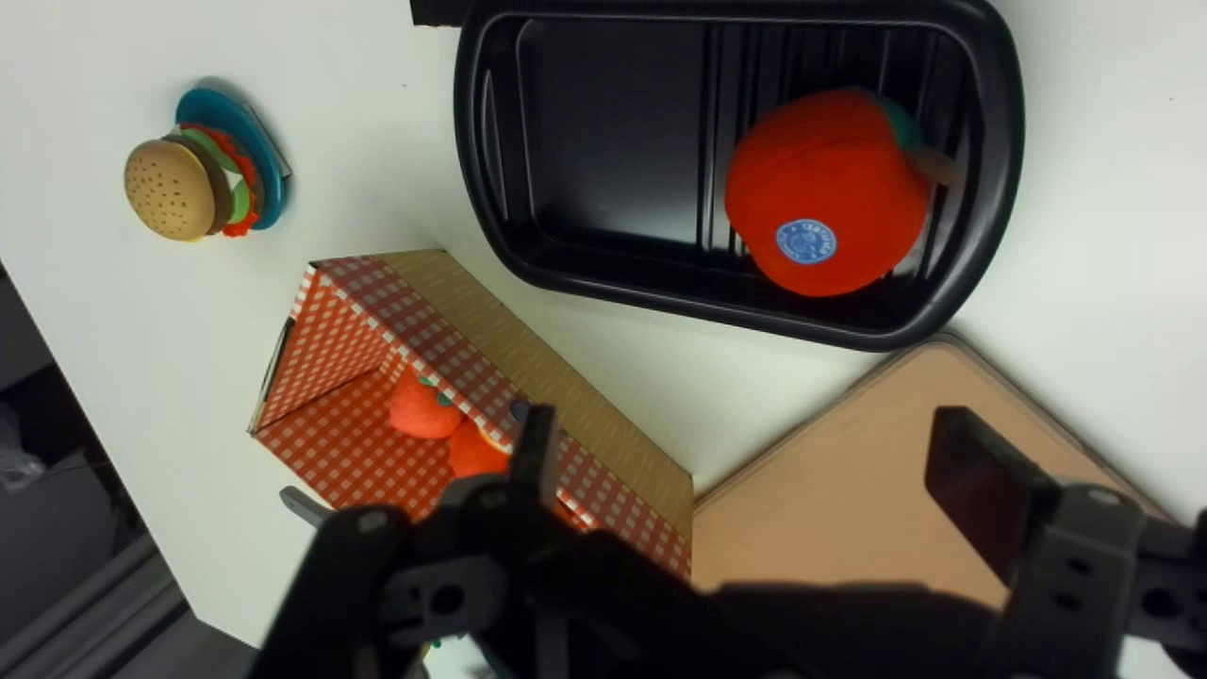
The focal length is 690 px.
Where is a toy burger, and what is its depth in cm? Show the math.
Location: (179, 189)
Endpoints: (159, 234), (261, 124)
Apparent size = √((261 − 159)² + (234 − 124)²) = 150 px
True size ≈ 9.9 cm
Depth = focal length × true size ÷ apparent size = 690 × 9.9 ÷ 150 = 45.5 cm
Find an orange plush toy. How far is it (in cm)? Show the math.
Location: (830, 193)
Endpoints: (762, 117), (900, 262)
Apparent size = √((900 − 762)² + (262 − 117)²) = 200 px
True size ≈ 7.6 cm
Depth = focal length × true size ÷ apparent size = 690 × 7.6 ÷ 200 = 26.2 cm
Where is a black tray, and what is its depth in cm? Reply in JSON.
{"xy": [603, 132], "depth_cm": 35.6}
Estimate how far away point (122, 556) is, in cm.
222.1
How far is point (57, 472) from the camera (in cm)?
278.3
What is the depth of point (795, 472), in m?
0.389
